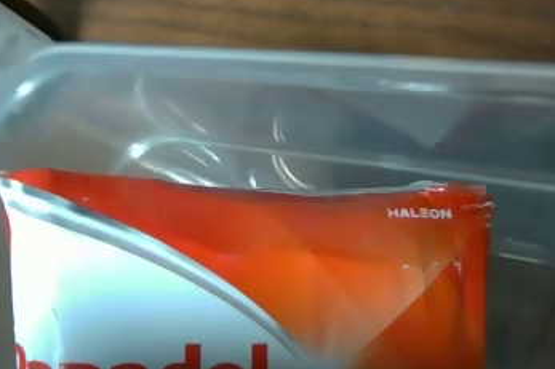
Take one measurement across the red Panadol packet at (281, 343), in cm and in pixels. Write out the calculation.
Physical size ~ 6.2 cm
Edges: (17, 339), (484, 347)
Size in pixels = sqrt((484 - 17)**2 + (347 - 339)**2) = 467 px
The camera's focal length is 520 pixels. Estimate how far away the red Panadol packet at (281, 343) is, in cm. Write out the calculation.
Distance from the camera = focal length * physical size / size in pixels = 520 * 6.2 / 467 = 6.9 cm
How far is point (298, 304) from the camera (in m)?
0.068
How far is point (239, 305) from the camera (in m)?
0.068
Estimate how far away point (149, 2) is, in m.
0.221
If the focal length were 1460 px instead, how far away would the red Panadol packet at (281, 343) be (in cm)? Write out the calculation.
Distance from the camera = focal length * physical size / size in pixels = 1460 * 6.2 / 467 = 19.4 cm
